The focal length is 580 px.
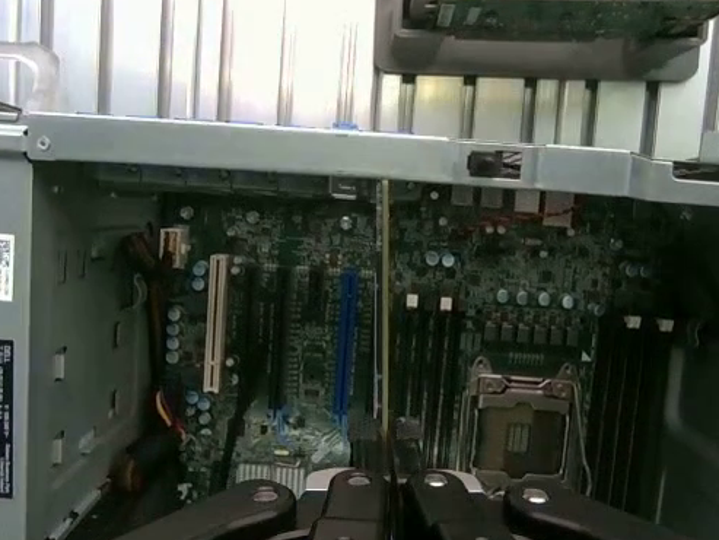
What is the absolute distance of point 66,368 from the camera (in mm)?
254

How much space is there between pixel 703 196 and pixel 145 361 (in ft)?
1.022

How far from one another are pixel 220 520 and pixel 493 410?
0.304 metres

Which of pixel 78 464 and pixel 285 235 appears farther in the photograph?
pixel 285 235

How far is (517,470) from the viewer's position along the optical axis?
0.373m

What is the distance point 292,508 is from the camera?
98 millimetres

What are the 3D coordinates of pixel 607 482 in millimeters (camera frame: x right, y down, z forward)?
(160, 137, 375)

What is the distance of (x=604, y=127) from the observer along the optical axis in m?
0.375

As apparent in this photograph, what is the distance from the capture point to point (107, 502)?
29.0cm

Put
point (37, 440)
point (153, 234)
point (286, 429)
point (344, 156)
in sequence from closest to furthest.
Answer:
1. point (344, 156)
2. point (37, 440)
3. point (153, 234)
4. point (286, 429)

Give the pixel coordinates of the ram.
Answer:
[384, 301]

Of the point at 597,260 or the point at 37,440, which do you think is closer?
the point at 37,440

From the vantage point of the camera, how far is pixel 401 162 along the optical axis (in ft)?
0.687

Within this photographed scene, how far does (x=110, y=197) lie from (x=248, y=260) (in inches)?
3.92

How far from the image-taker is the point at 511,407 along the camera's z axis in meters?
0.370

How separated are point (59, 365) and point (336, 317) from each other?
0.168m

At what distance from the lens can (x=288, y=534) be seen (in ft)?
0.315

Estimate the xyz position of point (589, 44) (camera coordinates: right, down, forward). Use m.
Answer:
(0.146, -0.143, 0.364)

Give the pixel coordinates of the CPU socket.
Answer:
[518,416]
